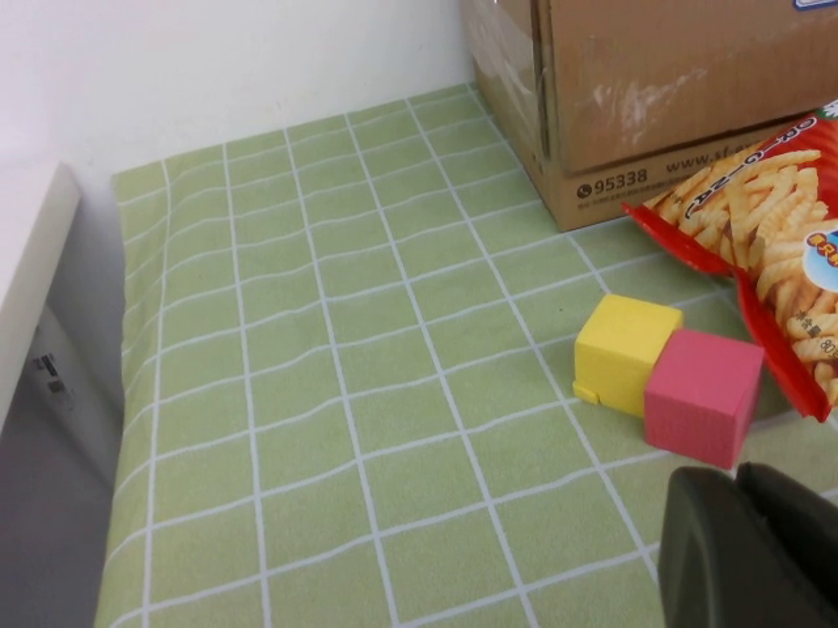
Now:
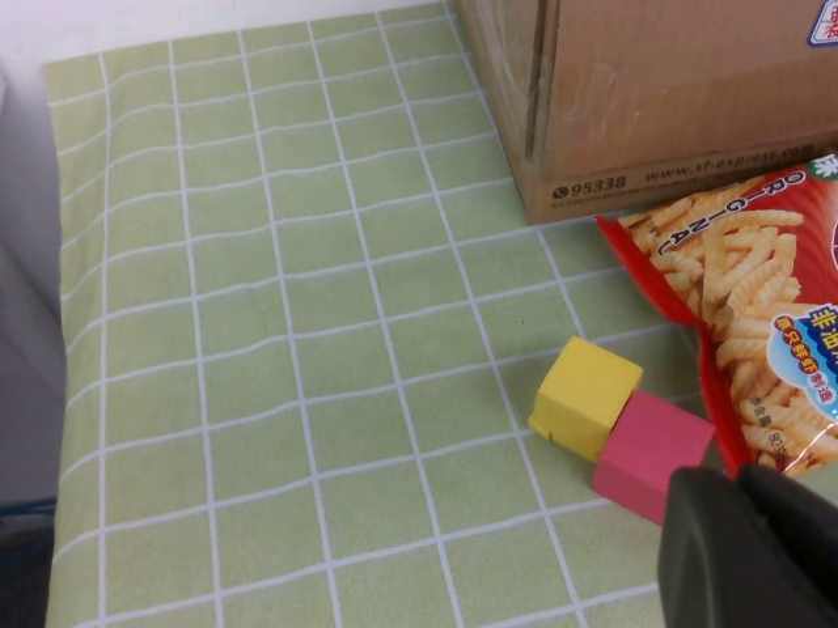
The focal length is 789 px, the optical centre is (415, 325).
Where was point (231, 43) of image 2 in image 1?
[277, 138]
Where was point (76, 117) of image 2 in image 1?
[141, 210]
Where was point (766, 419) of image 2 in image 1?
[815, 329]
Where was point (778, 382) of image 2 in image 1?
[820, 292]
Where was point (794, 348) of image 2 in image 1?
[830, 258]
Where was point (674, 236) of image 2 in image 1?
[698, 198]
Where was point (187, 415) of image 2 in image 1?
[235, 422]
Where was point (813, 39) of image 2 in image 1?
[799, 3]
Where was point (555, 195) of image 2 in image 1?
[580, 194]
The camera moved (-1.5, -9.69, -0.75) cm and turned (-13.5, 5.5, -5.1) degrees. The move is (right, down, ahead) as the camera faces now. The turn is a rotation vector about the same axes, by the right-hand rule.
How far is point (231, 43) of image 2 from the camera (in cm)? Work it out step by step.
In image 1: (277, 138)
Lens distortion: small
Without the rotation = (277, 138) rotated by (13.5, -5.5, 5.1) degrees = (208, -98)
Disparity in y = -98 - 43 = -141 px
Pixels from centre = -98 - 325 = -423 px
Depth = (focal length * move down - pixels from centre * move ahead) / disparity = (789 * (-9.69) - (-423) * (-0.75)) / (-141) = (-7645.41 - 317.25) / (-141) = -7962.66 / (-141) = 56.5 cm
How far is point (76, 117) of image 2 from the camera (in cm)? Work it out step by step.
In image 1: (141, 210)
Lens distortion: small
Without the rotation = (141, 210) rotated by (13.5, -5.5, 5.1) degrees = (51, -31)
Disparity in y = -31 - 117 = -148 px
Pixels from centre = -31 - 325 = -356 px
Depth = (focal length * move down - pixels from centre * move ahead) / disparity = (789 * (-9.69) - (-356) * (-0.75)) / (-148) = (-7645.41 - 267) / (-148) = -7912.41 / (-148) = 53.5 cm
